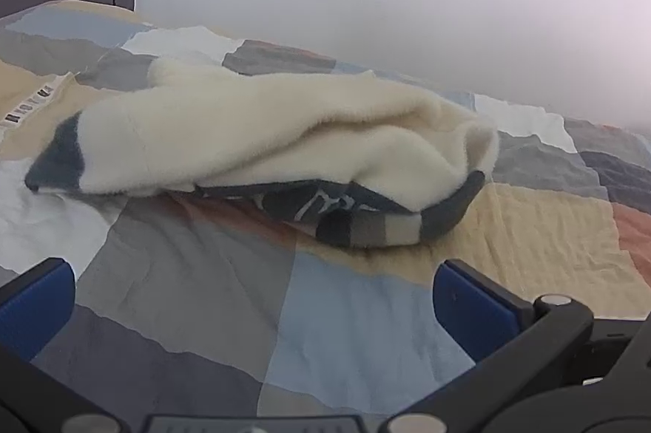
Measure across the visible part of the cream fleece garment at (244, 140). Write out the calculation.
Real size ≈ 46.1 cm
Edges: (81, 110), (485, 184)
Size in pixels = sqrt((485 - 81)^2 + (184 - 110)^2) = 411 px
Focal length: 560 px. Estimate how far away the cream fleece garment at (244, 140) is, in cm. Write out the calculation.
Depth = focal length * real size / size in pixels = 560 * 46.1 / 411 = 62.8 cm
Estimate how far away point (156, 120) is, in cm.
60.2
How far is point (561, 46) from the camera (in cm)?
131.7
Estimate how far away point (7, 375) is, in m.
0.07
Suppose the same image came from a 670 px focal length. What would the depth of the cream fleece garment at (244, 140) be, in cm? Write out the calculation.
Depth = focal length * real size / size in pixels = 670 * 46.1 / 411 = 75.2 cm
